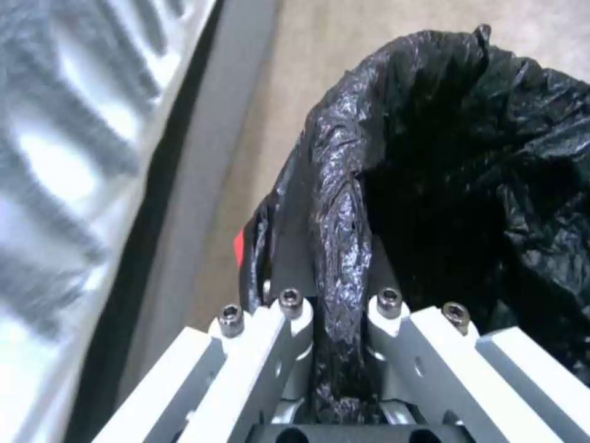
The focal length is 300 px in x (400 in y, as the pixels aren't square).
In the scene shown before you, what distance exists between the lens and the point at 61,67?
21.7 cm

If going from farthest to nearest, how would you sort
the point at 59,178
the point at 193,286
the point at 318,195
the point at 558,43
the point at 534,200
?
the point at 558,43 → the point at 193,286 → the point at 59,178 → the point at 534,200 → the point at 318,195

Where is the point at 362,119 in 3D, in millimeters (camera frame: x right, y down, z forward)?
(29, -35, 135)

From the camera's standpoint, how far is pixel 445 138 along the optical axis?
17.7 cm

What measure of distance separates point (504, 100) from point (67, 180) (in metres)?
0.296

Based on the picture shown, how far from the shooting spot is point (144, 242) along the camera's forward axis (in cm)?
37.6

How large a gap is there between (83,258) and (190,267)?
0.293m

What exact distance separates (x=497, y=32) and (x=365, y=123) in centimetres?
73.8

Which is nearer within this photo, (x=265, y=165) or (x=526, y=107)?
(x=526, y=107)

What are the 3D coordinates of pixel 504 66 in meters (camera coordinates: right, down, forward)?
(0.112, -0.065, 0.162)

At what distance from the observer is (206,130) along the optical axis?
55.0 cm

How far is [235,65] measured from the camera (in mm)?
660

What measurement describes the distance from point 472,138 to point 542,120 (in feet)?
0.116

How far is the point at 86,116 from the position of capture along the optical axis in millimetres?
235

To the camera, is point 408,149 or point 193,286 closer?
point 408,149

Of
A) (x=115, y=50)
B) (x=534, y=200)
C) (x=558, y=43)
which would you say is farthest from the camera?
(x=558, y=43)

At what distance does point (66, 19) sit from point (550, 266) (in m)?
0.351

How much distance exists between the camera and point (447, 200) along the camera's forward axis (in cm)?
19.7

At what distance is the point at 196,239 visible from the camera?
547 mm

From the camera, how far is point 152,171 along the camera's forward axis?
0.379 m

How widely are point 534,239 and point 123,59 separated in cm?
33.4

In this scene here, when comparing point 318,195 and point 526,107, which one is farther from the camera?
point 526,107

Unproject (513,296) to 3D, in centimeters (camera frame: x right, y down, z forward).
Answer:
(14.3, 3.6, 19.9)
